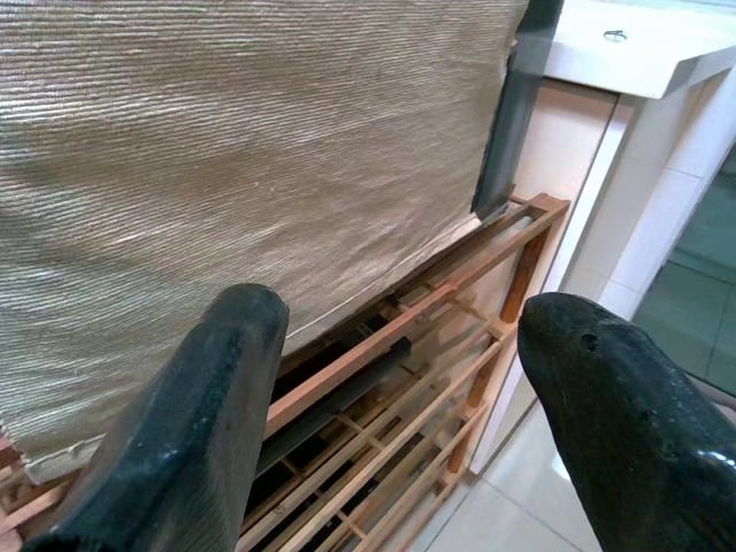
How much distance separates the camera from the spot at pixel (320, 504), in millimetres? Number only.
421
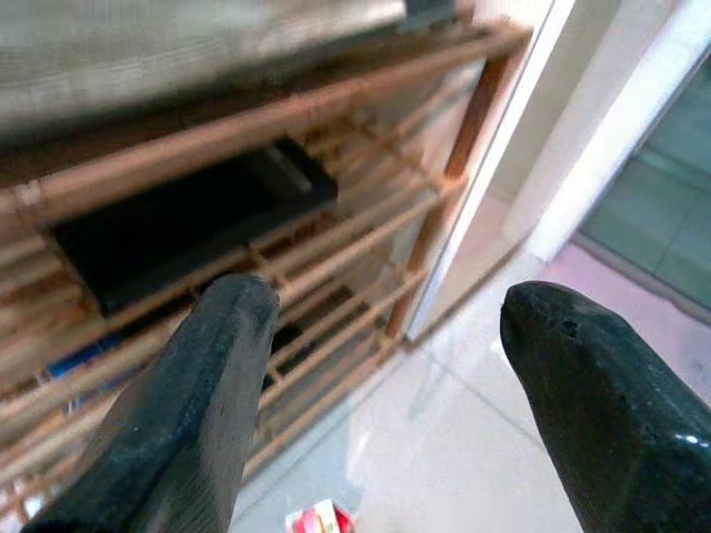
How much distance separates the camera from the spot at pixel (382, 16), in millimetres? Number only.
298
